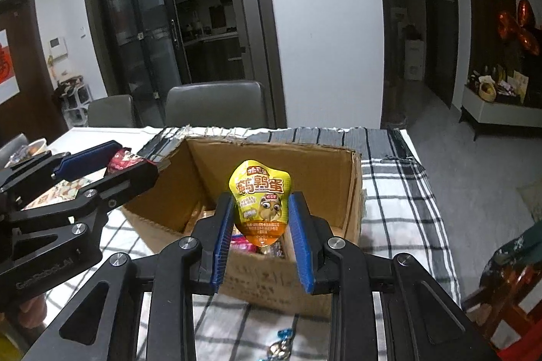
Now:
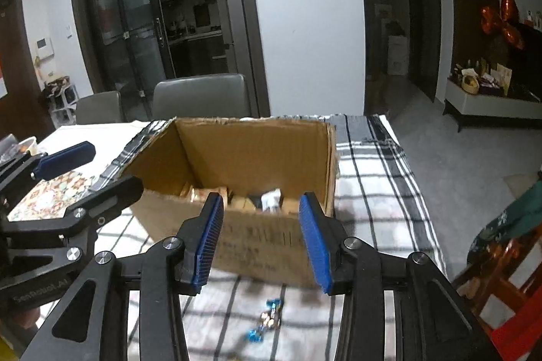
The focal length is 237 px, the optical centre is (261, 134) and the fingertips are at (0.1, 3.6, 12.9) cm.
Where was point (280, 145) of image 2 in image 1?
[300, 169]
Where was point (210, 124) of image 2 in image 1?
[225, 144]
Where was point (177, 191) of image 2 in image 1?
[188, 211]
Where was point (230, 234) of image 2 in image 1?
[243, 273]
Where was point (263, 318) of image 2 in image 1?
[273, 350]
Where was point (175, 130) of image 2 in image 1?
[187, 149]
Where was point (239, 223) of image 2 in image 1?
[253, 266]
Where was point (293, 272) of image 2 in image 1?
[308, 307]
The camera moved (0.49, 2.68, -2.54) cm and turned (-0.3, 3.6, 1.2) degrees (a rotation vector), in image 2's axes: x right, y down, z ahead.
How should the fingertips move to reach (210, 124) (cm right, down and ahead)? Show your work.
Match in image 1: (225, 144)
Lens distortion: small
With the camera's turn undone = (225, 144) rotated by (0.3, -3.6, -1.2) degrees = (210, 144)
Shift in y = 144 - 124 = 20 px
Pixels from centre = 144 - 134 = 10 px
Depth = (focal length * move down - pixels from centre * move ahead) / shift = (237 * 2.68 - 10 * (-2.54)) / 20 = (635.16 - (-25.4)) / 20 = 660.56 / 20 = 33.0 cm
Right of the camera = (x - centre x) * depth / focal length = (210 - 261) * 33.0 / 237 = -7.1 cm
Down from the camera = (y - centre y) * depth / focal length = (124 - 134) * 33.0 / 237 = -1.4 cm
From the fingertips = (right, down, depth) - fingertips = (-7.1, -1.4, 33.0) - (0.1, 3.6, 12.9) = (-7.2, -5.0, 20.1) cm
Is that point where the fingertips would close? no
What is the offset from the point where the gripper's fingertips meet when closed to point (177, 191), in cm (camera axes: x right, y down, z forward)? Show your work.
Match in image 1: (188, 211)
Lens distortion: too large to triangulate
Estimated depth ~ 34.5 cm
Right of the camera ~ -13.1 cm
Down from the camera ~ 8.8 cm
From the fingertips = (right, down, depth) - fingertips = (-13.1, 8.8, 34.5) - (0.1, 3.6, 12.9) = (-13.2, 5.2, 21.6) cm
Is that point where the fingertips would close? no
